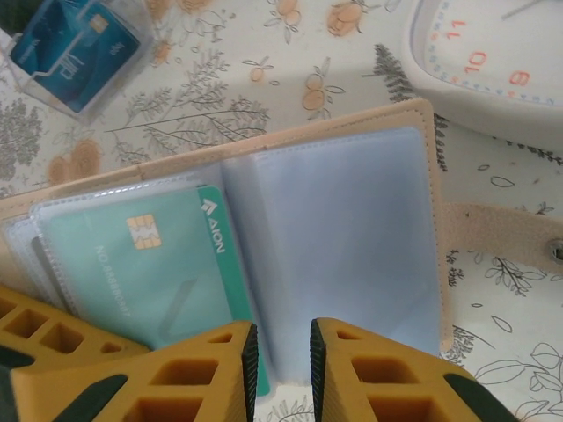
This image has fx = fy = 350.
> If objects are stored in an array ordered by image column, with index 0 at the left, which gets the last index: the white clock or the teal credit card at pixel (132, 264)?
the white clock
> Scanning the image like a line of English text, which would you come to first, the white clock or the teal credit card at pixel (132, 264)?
the teal credit card
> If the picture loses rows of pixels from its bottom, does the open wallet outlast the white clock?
no
